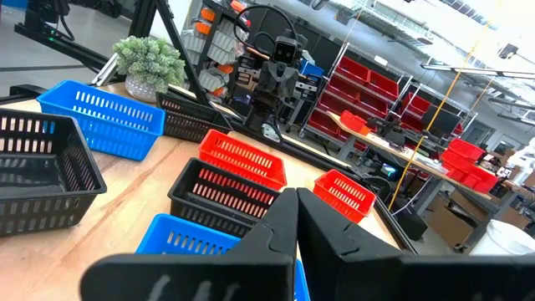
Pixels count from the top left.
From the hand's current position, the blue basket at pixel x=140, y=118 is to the left.
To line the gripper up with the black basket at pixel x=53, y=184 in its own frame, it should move 250mm left and 81mm down.
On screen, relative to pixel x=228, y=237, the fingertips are higher.
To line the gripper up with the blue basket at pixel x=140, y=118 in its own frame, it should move 239mm left and 54mm down.
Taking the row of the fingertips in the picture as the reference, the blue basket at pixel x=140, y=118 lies above it.
